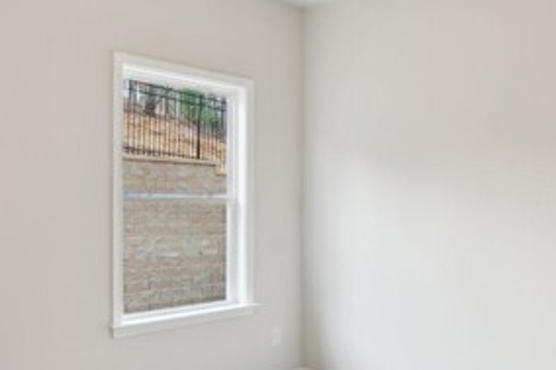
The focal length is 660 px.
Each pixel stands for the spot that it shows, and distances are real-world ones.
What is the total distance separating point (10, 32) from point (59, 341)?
1528 millimetres

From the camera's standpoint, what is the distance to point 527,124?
3408 millimetres

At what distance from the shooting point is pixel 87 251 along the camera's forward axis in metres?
3.67

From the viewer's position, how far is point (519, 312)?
135 inches

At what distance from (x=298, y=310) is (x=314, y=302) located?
0.14 meters

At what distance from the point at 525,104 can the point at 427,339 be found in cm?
151

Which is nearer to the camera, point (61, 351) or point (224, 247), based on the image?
point (61, 351)

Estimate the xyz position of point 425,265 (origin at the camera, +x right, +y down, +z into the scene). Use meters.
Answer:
(0.89, 0.48, 3.91)

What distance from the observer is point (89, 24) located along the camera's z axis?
12.1ft

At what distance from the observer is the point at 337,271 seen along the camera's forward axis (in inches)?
176

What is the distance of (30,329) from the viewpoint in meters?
3.47

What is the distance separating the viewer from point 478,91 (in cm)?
365

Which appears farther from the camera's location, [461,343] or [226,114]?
[226,114]

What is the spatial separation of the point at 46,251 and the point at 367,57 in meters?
2.20

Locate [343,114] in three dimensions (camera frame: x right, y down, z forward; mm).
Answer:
(449, -471, 4435)

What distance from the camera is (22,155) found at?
346cm

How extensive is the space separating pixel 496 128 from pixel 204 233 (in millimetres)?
1914

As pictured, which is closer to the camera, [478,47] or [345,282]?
[478,47]

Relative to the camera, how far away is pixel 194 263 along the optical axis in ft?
13.9

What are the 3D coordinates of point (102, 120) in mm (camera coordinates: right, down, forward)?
(-900, -342, 3735)

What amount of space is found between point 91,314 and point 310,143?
1817mm
